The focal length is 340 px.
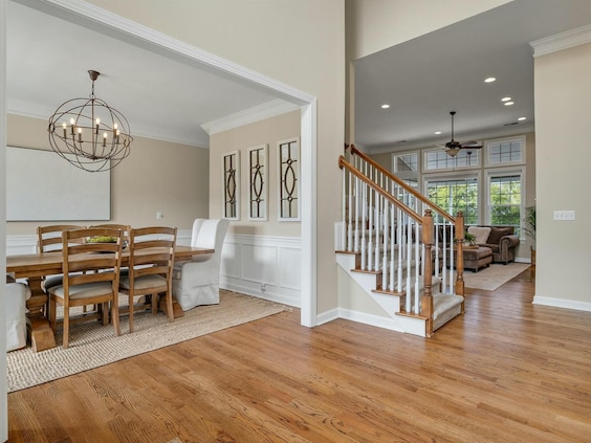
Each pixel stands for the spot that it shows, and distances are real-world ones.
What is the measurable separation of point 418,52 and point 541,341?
11.0ft

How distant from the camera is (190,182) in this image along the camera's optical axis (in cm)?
681

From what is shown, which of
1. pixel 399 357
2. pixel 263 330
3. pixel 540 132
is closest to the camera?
pixel 399 357

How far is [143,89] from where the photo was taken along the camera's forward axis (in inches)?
169

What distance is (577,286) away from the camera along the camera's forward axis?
3721 millimetres

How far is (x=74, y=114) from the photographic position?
203 inches

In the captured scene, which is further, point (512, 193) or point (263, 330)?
point (512, 193)

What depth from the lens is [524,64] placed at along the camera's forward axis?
4.46m

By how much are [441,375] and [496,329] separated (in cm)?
126

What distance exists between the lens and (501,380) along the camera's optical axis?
2.13 metres

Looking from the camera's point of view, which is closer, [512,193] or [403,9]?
[403,9]

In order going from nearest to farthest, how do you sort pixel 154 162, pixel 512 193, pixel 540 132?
pixel 540 132
pixel 154 162
pixel 512 193

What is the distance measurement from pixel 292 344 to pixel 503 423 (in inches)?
60.8

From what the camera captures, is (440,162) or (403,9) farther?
(440,162)

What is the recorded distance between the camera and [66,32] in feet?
9.68

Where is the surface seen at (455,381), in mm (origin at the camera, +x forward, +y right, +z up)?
(2120, 1008, -1011)

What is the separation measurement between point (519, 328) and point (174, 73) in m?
4.40

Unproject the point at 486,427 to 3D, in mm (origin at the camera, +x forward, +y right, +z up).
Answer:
(1663, 948, -1023)

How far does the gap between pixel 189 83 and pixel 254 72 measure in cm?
177

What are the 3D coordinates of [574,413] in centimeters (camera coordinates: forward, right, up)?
(177, 148, -101)

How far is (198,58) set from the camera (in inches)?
91.1

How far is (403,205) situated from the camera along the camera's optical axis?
3.11m

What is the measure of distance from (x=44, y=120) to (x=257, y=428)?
17.8 feet
